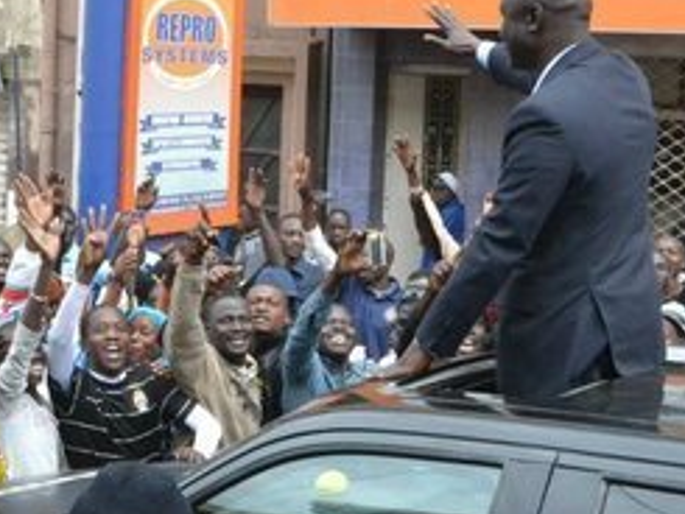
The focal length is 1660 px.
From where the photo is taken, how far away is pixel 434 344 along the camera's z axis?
3.73 meters

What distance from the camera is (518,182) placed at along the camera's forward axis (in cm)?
375

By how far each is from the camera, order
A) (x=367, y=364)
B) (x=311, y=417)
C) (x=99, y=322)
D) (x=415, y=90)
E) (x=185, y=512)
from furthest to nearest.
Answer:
(x=415, y=90) → (x=367, y=364) → (x=99, y=322) → (x=311, y=417) → (x=185, y=512)

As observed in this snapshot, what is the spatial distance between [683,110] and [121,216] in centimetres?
622

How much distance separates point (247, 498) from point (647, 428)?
84 cm

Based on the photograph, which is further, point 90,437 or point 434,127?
point 434,127

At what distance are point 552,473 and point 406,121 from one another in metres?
10.9

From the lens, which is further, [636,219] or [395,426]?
[636,219]

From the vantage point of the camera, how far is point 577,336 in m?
3.68

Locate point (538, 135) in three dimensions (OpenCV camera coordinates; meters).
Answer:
(0.45, -0.28, 3.79)

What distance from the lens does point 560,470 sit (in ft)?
9.53

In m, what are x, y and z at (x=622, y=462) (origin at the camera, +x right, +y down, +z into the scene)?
(0.48, 0.35, 2.86)

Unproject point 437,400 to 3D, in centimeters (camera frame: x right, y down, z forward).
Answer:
(19, 28, 328)

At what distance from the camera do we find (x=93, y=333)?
18.8ft

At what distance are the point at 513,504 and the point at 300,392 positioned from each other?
350 cm

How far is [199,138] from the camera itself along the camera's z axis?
9572 mm

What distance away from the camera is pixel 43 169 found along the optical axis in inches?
596

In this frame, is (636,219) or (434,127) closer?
(636,219)

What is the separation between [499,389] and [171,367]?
253cm

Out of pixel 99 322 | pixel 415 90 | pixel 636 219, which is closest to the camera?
pixel 636 219

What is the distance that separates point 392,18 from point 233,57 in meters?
2.82

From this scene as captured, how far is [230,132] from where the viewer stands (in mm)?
10016

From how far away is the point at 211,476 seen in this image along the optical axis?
337 centimetres
